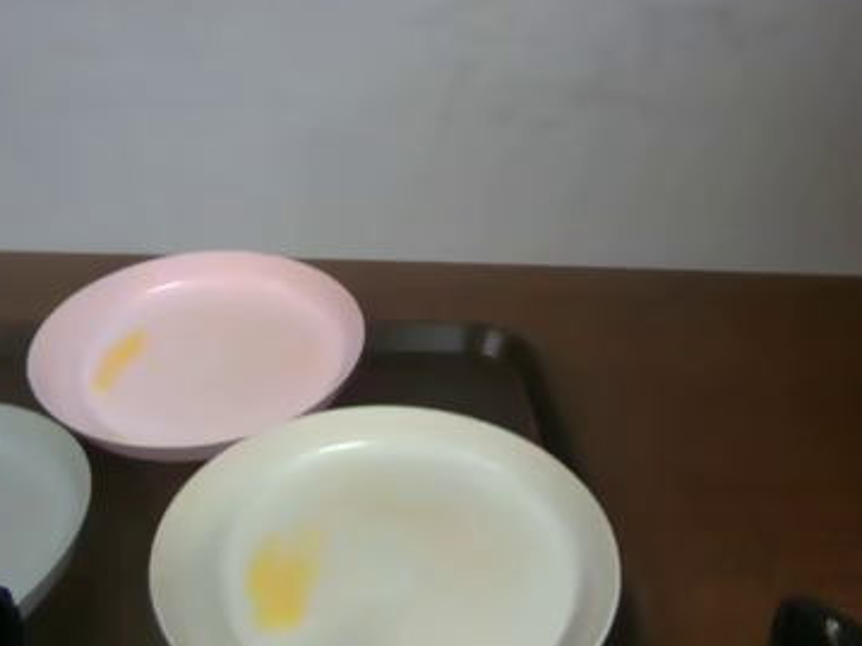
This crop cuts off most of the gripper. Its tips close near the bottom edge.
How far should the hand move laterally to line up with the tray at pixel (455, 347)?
0.039 meters to the right, approximately.
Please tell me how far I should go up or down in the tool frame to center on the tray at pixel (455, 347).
Go 0.137 meters down.
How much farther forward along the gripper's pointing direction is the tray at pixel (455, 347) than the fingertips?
0.383 meters forward.
